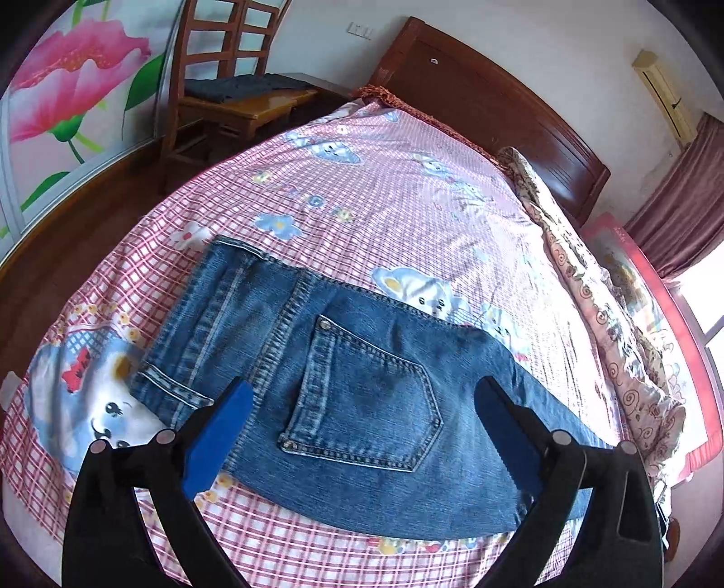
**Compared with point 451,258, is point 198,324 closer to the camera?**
Yes.

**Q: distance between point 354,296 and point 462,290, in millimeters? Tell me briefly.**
Straight line: 204 mm.

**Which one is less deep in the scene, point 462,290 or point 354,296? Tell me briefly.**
That would be point 354,296.

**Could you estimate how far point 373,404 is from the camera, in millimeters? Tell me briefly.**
Somewhere near 215 mm.

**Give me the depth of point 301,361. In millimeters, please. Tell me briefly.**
I'd say 216 mm.

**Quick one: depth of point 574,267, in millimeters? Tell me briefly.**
Its depth is about 756 mm.

